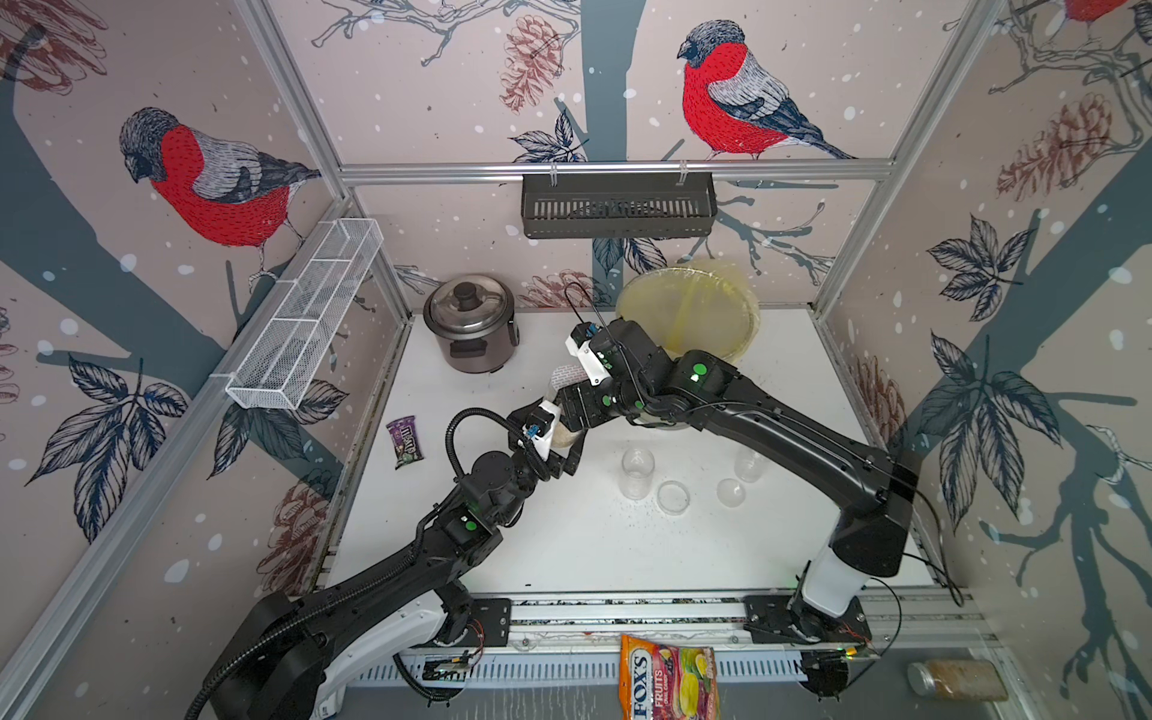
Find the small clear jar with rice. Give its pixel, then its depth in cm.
(638, 462), 84.8 cm
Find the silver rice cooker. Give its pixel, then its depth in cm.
(470, 317), 99.4 cm
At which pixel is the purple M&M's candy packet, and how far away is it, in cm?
(407, 449), 95.0 cm
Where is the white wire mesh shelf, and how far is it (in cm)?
(275, 372), 71.1 cm
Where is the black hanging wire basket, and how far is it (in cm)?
(642, 205), 108.4 cm
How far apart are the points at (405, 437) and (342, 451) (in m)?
0.165
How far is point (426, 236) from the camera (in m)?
1.096
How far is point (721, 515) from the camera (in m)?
0.876
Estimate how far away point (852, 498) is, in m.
0.439
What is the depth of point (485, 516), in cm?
59.4
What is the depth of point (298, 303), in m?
0.788
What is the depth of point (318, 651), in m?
0.418
